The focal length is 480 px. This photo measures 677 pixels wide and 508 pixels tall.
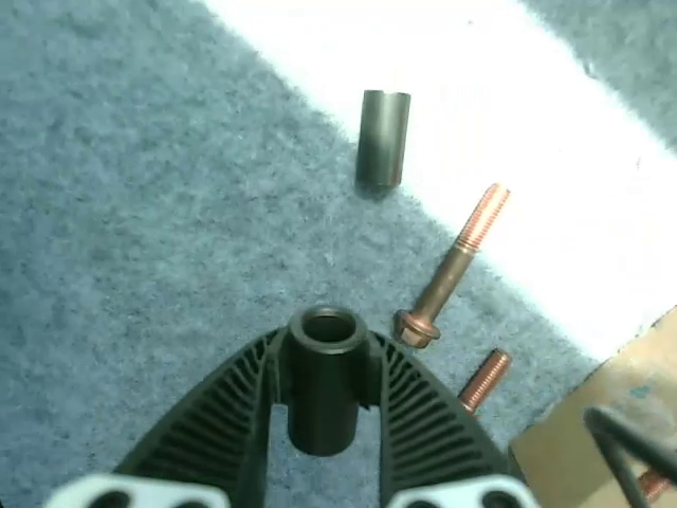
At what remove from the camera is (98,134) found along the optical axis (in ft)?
0.612

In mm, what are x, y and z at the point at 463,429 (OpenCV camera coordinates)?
(21, 33, 90)

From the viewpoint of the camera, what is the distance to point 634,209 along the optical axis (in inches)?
7.76

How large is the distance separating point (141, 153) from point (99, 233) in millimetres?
39

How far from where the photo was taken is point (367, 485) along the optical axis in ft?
0.773

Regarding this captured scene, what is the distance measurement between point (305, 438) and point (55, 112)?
157 mm

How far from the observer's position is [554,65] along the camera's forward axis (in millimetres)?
181

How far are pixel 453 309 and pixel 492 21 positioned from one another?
4.53 inches

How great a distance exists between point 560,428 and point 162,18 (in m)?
0.236

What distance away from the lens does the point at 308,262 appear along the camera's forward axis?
203 millimetres

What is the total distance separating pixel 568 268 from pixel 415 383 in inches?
5.11

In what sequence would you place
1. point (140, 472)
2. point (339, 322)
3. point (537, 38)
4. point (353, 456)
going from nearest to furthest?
point (140, 472)
point (339, 322)
point (537, 38)
point (353, 456)

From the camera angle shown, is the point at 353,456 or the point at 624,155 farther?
the point at 353,456

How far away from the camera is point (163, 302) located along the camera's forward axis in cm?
20.8

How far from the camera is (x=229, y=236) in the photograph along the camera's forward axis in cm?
19.9

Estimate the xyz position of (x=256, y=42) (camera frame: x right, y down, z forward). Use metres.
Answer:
(-0.035, -0.078, 0.177)

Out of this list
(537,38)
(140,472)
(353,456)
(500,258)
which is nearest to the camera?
(140,472)

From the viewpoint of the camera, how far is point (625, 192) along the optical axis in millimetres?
195

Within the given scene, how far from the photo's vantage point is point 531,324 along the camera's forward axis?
212 mm

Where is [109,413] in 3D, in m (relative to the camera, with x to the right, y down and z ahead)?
(-0.113, 0.075, 0.224)

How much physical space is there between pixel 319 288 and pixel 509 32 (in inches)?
4.89

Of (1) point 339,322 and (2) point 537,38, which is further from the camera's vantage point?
(2) point 537,38
